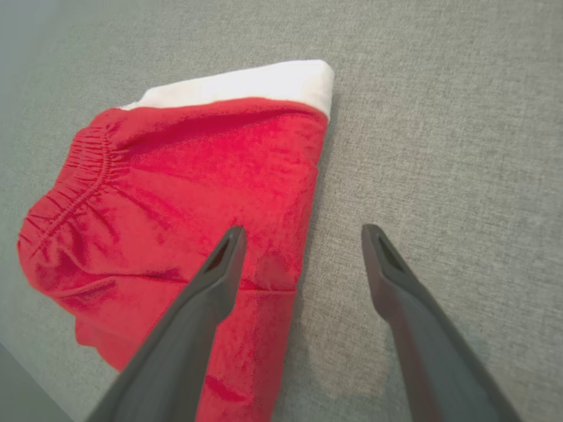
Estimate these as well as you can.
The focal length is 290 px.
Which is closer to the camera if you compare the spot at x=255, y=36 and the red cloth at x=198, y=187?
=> the red cloth at x=198, y=187
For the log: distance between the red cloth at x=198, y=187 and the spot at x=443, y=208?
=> 5.0 inches
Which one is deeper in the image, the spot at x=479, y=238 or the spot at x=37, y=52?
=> the spot at x=37, y=52
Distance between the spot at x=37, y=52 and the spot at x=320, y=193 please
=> 16.2 inches
